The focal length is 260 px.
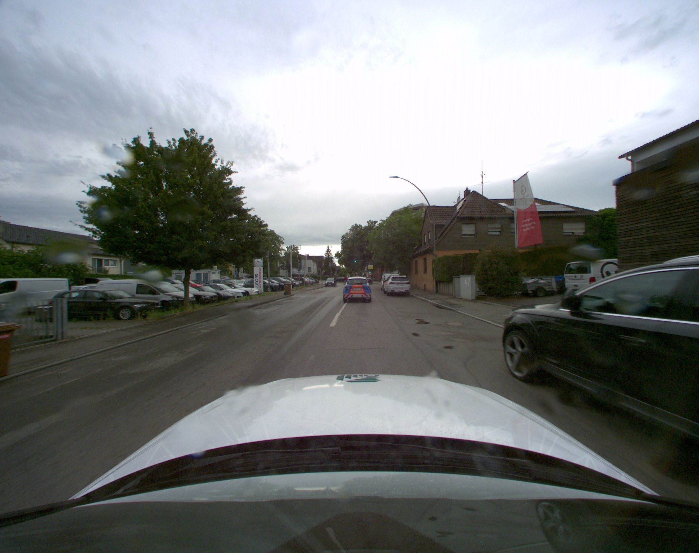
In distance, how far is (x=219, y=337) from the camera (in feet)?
23.2

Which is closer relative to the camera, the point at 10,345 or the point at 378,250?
the point at 10,345

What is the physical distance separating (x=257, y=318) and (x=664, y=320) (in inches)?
419

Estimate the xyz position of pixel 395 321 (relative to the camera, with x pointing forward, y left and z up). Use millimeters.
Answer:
(8848, -1390, -1564)

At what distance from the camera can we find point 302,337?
22.6 feet

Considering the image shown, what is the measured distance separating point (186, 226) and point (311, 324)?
6.71 metres

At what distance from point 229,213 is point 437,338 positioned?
1146 centimetres

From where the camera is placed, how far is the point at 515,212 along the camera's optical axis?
617 inches

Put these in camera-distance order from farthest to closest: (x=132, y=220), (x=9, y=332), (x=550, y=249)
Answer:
(x=550, y=249)
(x=132, y=220)
(x=9, y=332)

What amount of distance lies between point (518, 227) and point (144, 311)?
19968mm

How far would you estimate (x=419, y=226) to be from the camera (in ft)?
107

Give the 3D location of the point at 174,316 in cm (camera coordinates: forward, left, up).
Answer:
(1123, 772, -175)

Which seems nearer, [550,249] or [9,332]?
[9,332]

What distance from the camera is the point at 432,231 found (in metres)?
25.1

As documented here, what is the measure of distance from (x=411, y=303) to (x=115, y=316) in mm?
13996

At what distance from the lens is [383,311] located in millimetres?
11360

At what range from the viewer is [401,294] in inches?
862

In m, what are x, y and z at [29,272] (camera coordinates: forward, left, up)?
(22.37, 27.76, 0.19)

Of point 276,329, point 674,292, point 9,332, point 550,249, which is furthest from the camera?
point 550,249

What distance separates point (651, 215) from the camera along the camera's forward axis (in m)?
6.06

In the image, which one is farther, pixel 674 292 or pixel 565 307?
pixel 565 307

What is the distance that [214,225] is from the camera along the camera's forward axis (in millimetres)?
13183

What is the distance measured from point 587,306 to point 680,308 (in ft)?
3.14
